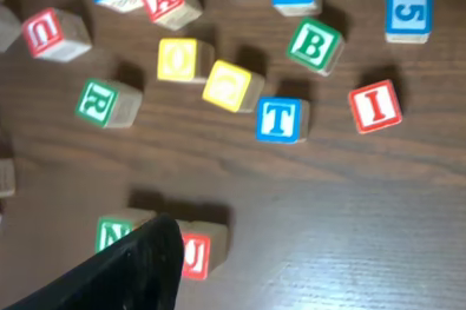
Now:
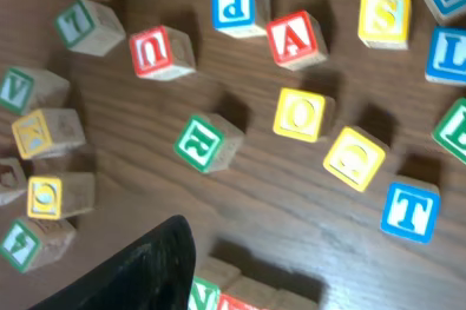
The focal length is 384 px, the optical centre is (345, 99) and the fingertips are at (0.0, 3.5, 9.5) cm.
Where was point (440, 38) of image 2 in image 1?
out of view
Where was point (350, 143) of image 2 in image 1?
[222, 73]
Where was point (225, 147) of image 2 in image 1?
[122, 103]
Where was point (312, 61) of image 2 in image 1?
[189, 18]
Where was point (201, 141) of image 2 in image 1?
[98, 100]
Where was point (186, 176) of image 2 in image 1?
[97, 142]
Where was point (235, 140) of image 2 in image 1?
[132, 97]
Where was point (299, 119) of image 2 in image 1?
[177, 63]
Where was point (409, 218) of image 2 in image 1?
[278, 125]
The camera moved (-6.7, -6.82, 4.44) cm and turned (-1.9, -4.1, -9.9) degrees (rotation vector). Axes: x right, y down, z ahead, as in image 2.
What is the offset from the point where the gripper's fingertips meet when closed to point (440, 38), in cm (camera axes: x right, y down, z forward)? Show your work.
Same point in image 1: out of view, so can't triangulate
Depth ≈ 22.8 cm
Right of the camera = (x − centre x) × depth ÷ focal length = (440 − 345) × 22.8 ÷ 384 = 5.6 cm
Down from the camera = (y − centre y) × depth ÷ focal length = (38 − 99) × 22.8 ÷ 384 = -3.6 cm
Offset = (right, down, depth) − fingertips = (5.6, -3.6, 22.8) − (0.0, 3.5, 9.5) = (5.6, -7.1, 13.3) cm
Between the fingers? no
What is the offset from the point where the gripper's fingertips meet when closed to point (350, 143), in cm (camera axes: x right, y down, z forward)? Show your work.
Same point in image 1: (222, 73)
Lens distortion: small
Without the rotation = (222, 73) rotated by (1.9, 4.1, 9.9) degrees = (258, 43)
Parallax in y = 43 − 143 = -100 px
Pixels from centre = 43 − 99 = -56 px
Depth = (focal length × move down − pixels from centre × move ahead) ÷ parallax = (384 × (-6.82) − (-56) × 4.44) ÷ (-100) = (-2618.88 − (-248.64)) ÷ (-100) = -2370.24 ÷ (-100) = 23.7 cm
Right of the camera = (x − centre x) × depth ÷ focal length = (350 − 345) × 23.7 ÷ 384 = 0.3 cm
Down from the camera = (y − centre y) × depth ÷ focal length = (143 − 99) × 23.7 ÷ 384 = 2.7 cm
Offset = (right, down, depth) − fingertips = (0.3, 2.7, 23.7) − (0.0, 3.5, 9.5) = (0.3, -0.8, 14.2) cm
Between the fingers? no
